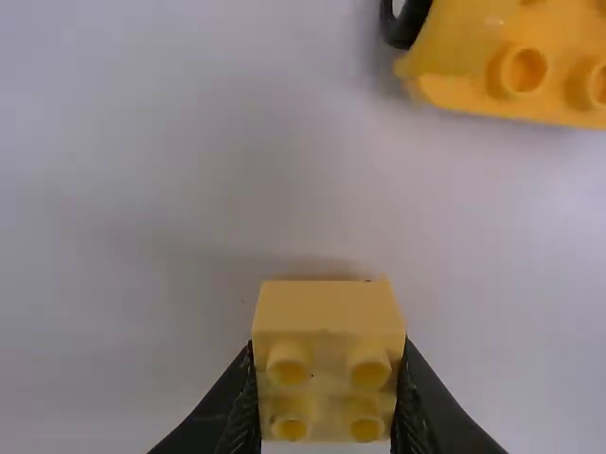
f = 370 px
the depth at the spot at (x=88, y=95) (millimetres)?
82 mm.

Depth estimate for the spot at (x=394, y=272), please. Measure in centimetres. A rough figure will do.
10 cm.

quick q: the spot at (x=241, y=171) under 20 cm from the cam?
Yes.

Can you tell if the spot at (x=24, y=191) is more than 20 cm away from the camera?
No.

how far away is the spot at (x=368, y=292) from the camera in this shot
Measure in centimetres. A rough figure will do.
9 cm.

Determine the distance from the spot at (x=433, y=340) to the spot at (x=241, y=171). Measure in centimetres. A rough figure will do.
7 cm.

